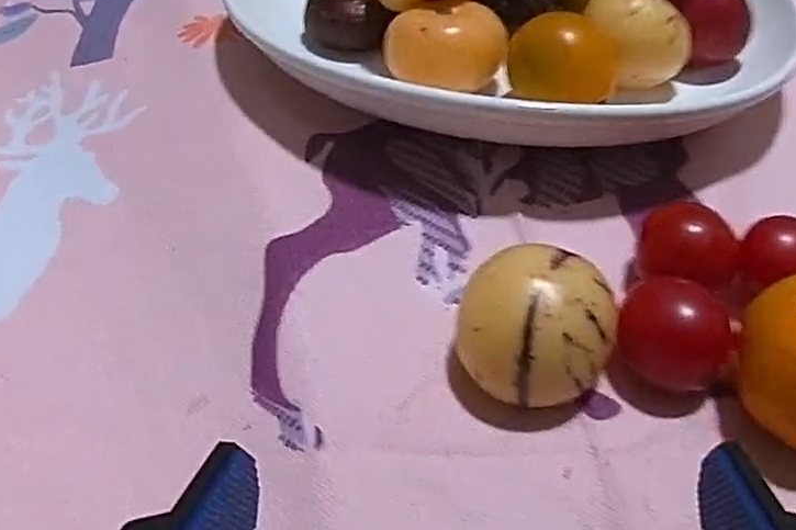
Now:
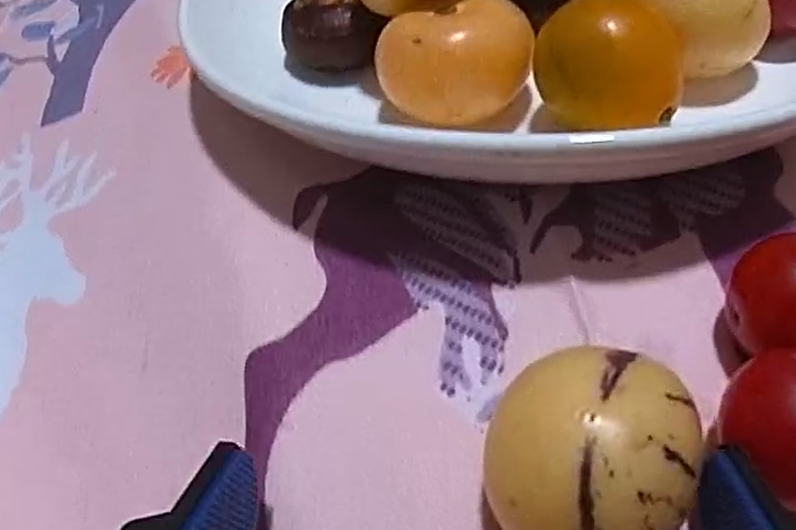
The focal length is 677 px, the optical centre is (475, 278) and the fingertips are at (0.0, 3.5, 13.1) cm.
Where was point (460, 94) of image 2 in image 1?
[449, 73]
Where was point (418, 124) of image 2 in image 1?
[416, 86]
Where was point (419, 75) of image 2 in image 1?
[420, 54]
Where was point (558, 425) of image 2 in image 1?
[513, 281]
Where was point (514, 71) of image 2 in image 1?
[491, 62]
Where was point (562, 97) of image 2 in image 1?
[526, 82]
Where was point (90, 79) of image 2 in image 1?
[118, 33]
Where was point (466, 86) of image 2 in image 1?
[454, 67]
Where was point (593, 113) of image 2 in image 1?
[548, 94]
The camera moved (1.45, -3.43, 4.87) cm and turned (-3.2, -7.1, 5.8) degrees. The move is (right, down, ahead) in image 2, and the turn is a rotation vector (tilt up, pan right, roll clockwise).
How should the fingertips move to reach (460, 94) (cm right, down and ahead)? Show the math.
Match in image 1: (449, 73)
Lens distortion: small
Corrected for the turn = (449, 73) rotated by (3.2, 7.1, -5.8) degrees = (510, 30)
Parallax in y = 30 - 94 = -64 px
Pixels from centre = 30 - 278 = -248 px
Depth = (focal length * move down - pixels from centre * move ahead) / parallax = (677 * (-3.43) - (-248) * 4.87) / (-64) = (-2322.11 - (-1207.76)) / (-64) = -1114.35 / (-64) = 17.4 cm
Right of the camera = (x - centre x) * depth / focal length = (460 - 475) * 17.4 / 677 = -0.4 cm
Down from the camera = (y - centre y) * depth / focal length = (94 - 278) * 17.4 / 677 = -4.7 cm
From the fingertips = (right, down, depth) - fingertips = (-0.4, -4.7, 17.4) - (0.0, 3.5, 13.1) = (-0.4, -8.2, 4.3) cm
Between the fingers? no
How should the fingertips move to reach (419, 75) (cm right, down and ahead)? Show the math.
Match in image 1: (420, 54)
Lens distortion: small
Corrected for the turn = (420, 54) rotated by (3.2, 7.1, -5.8) degrees = (479, 15)
Parallax in x = 479 - 419 = 60 px
Pixels from centre = 479 - 475 = 4 px
Depth = (focal length * move right - pixels from centre * move ahead) / parallax = (677 * 1.45 - 4 * 4.87) / 60 = (981.65 - 19.48) / 60 = 962.17 / 60 = 16.0 cm
Right of the camera ~ -1.4 cm
Down from the camera ~ -5.0 cm
From the fingertips = (right, down, depth) - fingertips = (-1.4, -5.0, 16.0) - (0.0, 3.5, 13.1) = (-1.4, -8.5, 2.9) cm
Between the fingers? no
